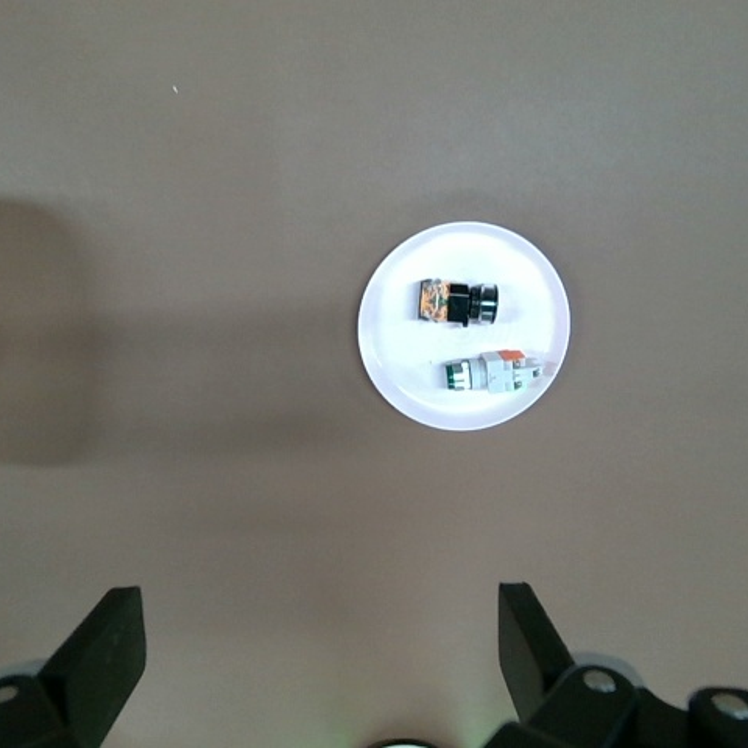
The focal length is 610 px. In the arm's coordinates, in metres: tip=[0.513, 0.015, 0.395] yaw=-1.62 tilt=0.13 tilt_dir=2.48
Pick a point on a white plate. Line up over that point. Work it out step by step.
White plate: at (407, 349)
Going straight down, the gripper lands at: (377, 344)
Error right in the image: about 0.027 m
Error up in the image: about -0.006 m
Image right, in the arm's axes = (cos(yaw), sin(yaw)) = (cos(-1.62), sin(-1.62)) = (-0.049, -0.999)
Image up, in the arm's axes = (-sin(yaw), cos(yaw)) = (0.999, -0.049)
Move = error right * image right + error up * image up = 0.027 * (-0.049, -0.999) + (-0.006) * (0.999, -0.049) = (-0.007, -0.027) m
Goal = tip + move = (0.513, 0.015) + (-0.007, -0.027) = (0.506, -0.012) m
Length of the move = sqrt((-0.007)^2 + (-0.027)^2) = 0.028 m
Already lined up (within 0.02 m)? 0.028 >= 0.02, so no
